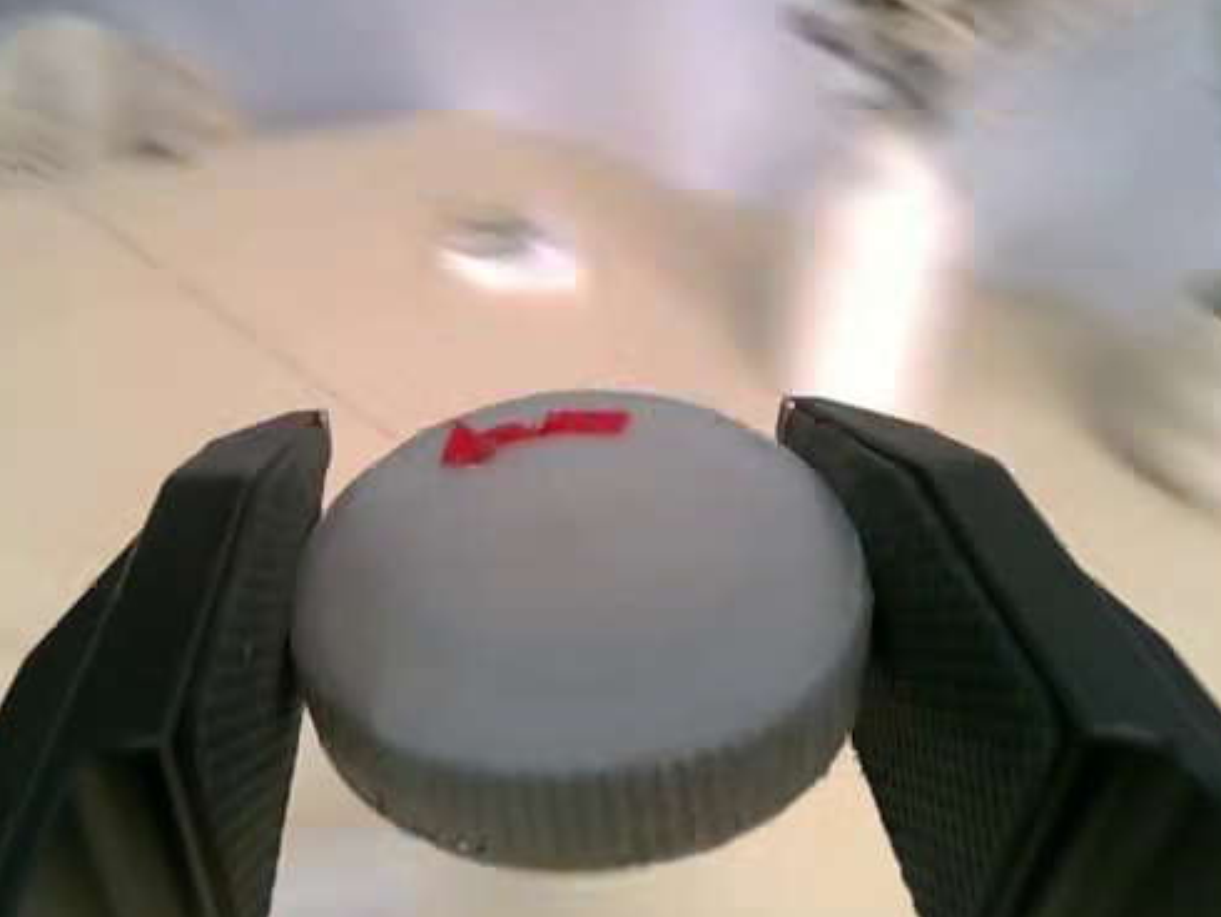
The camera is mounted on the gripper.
Would you say the lid seen at 581,624 is wider than 11 centimetres?
Nope.
